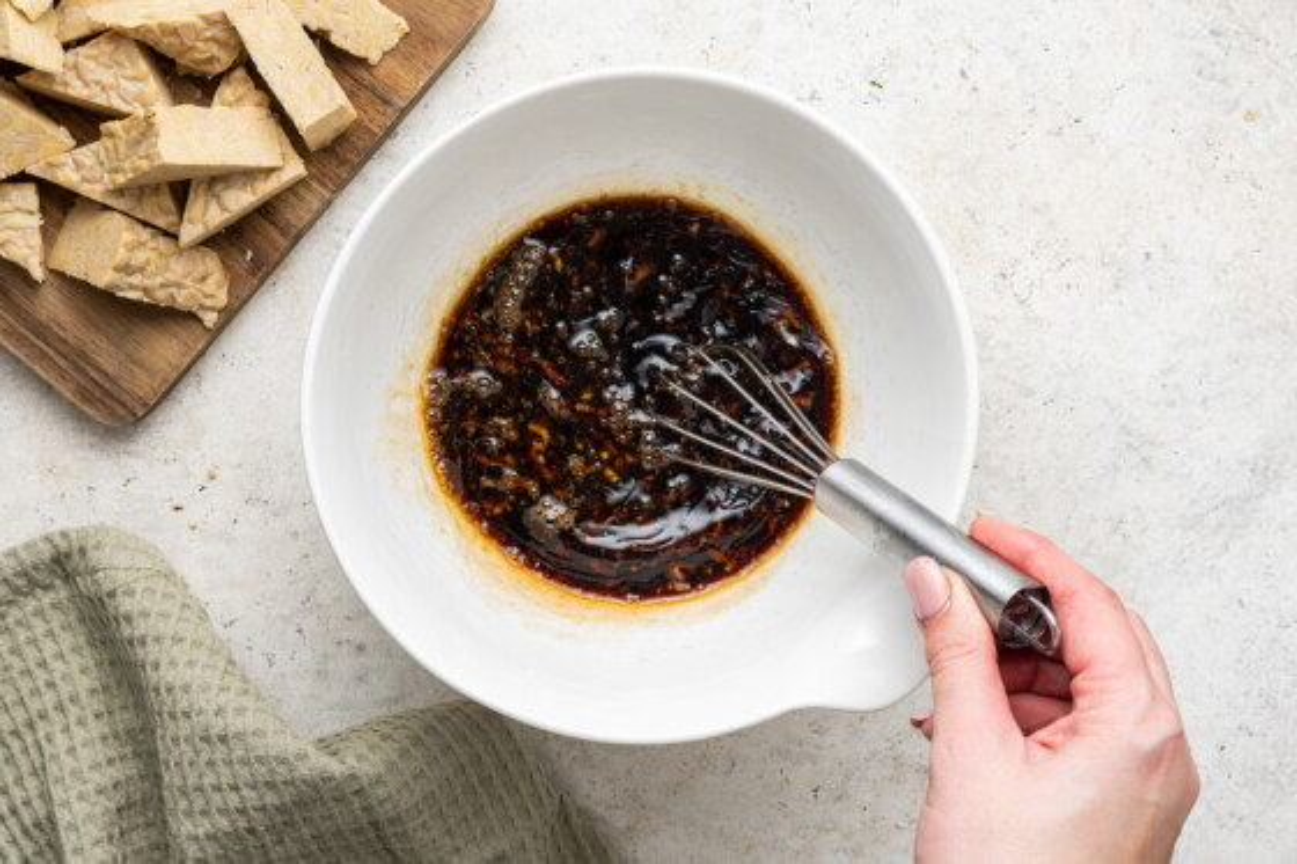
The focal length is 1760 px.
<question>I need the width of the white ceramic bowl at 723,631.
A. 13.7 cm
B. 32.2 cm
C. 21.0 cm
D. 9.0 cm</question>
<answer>C</answer>
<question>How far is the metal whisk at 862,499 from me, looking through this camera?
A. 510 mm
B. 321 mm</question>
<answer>A</answer>
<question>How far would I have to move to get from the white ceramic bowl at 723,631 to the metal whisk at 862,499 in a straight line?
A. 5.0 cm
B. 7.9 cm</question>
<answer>B</answer>
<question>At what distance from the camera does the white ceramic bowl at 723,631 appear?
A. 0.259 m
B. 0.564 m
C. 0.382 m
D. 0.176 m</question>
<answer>B</answer>
